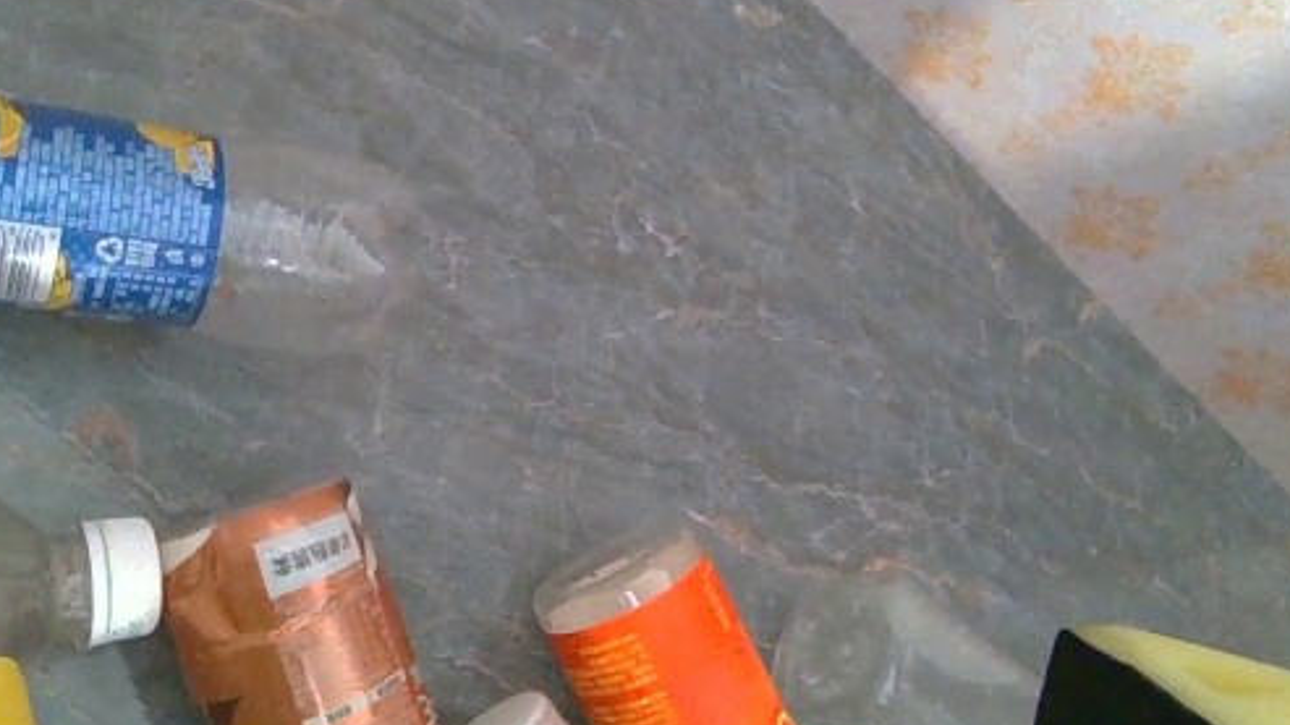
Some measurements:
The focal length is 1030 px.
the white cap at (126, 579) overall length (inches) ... 1.1
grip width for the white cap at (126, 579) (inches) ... 0.6
